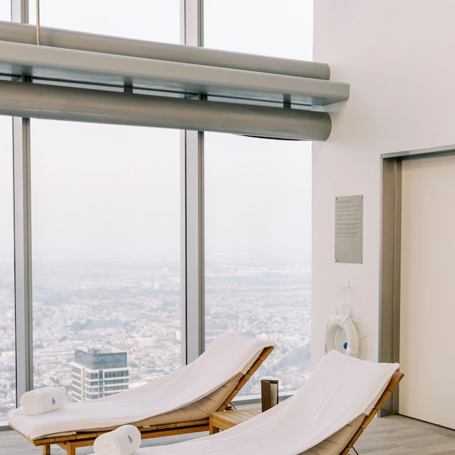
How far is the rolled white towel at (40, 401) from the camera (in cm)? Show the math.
Edge pixels: (18, 407), (67, 395)
Actual span ≈ 32.8 cm
Span in pixels = √((67 − 18)² + (407 − 395)²) = 50 px
Focal length ≈ 830 px
Depth = focal length × actual span ÷ span in pixels = 830 × 32.8 ÷ 50 = 544.5 cm
